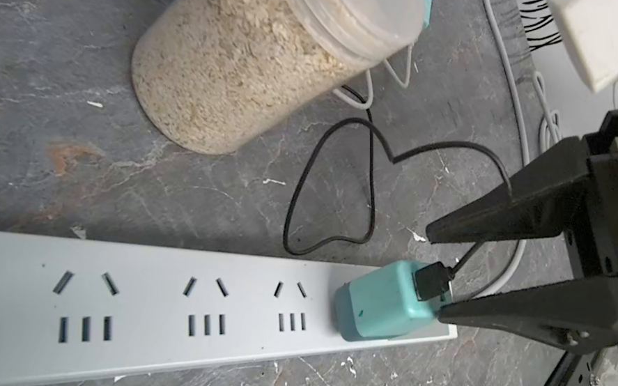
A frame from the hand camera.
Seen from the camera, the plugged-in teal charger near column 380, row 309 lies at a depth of 22cm.
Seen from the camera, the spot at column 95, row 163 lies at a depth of 22cm.
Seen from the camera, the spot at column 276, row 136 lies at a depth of 29cm.
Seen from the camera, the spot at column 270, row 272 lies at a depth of 22cm.
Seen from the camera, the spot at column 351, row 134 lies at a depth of 33cm.
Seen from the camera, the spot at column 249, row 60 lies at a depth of 19cm.
